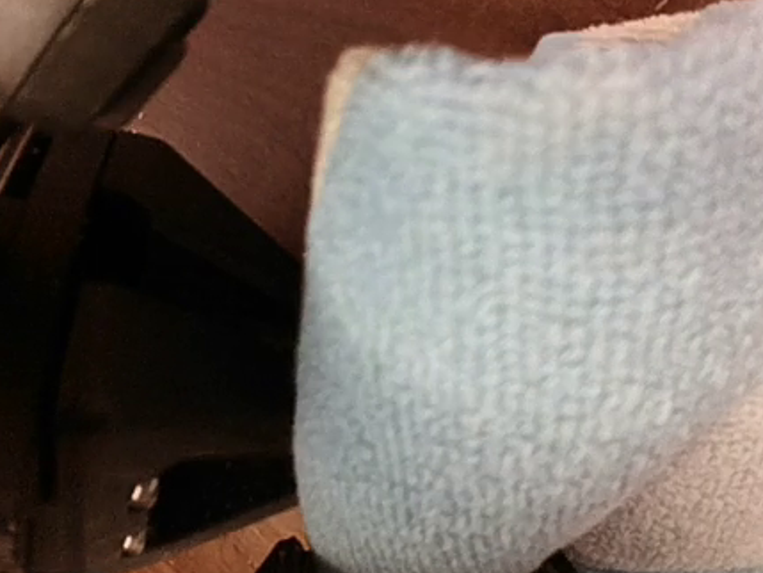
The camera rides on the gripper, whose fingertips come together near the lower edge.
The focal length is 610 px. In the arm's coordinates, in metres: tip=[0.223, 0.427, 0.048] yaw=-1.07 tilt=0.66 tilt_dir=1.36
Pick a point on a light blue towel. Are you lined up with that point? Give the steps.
Light blue towel: pixel (577, 328)
Spot straight below the gripper: (415, 566)
Offset right in the image ~ 0.031 m
Offset up in the image ~ 0.046 m
Image right, in the arm's axes = (cos(yaw), sin(yaw)) = (cos(-1.07), sin(-1.07)) = (0.480, -0.877)
Image up, in the arm's axes = (-sin(yaw), cos(yaw)) = (0.877, 0.480)
Move = offset right * image right + offset up * image up = 0.031 * (0.480, -0.877) + 0.046 * (0.877, 0.480) = (0.055, -0.005) m
New position = tip + move = (0.223, 0.427) + (0.055, -0.005) = (0.278, 0.422) m
Length of the move = sqrt(0.055**2 + (-0.005)**2) = 0.055 m
Lined up (within 0.02 m)? 0.055 >= 0.02, so no
